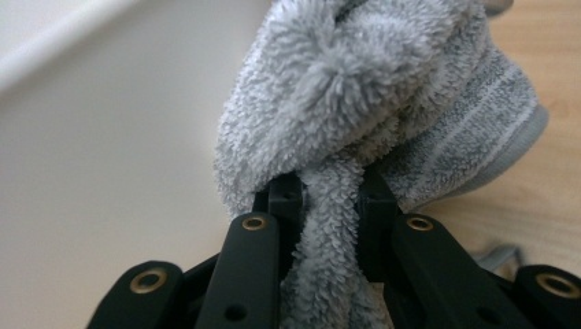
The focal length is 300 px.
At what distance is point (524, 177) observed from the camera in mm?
155

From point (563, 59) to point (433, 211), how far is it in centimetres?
13.4

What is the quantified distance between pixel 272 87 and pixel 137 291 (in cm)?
5.4

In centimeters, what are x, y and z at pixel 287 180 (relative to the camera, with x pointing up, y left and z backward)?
(-0.4, 0.1, -8.5)

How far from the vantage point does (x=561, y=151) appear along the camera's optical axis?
15.6 cm

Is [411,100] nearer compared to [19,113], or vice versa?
[411,100]

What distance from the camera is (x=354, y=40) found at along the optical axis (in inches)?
2.78

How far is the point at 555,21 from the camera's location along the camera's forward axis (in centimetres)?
20.5

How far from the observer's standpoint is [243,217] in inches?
3.01

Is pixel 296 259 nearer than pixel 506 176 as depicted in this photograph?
Yes

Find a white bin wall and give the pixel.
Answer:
(103, 137)

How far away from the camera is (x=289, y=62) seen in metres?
0.072

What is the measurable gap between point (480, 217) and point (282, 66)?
0.137m

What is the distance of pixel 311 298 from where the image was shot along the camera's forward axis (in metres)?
0.072

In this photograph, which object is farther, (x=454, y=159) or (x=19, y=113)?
(x=19, y=113)

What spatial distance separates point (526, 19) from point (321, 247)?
250mm

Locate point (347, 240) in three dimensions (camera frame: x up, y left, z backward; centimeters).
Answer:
(-2.0, -1.5, -7.8)

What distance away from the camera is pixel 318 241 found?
3.02 inches
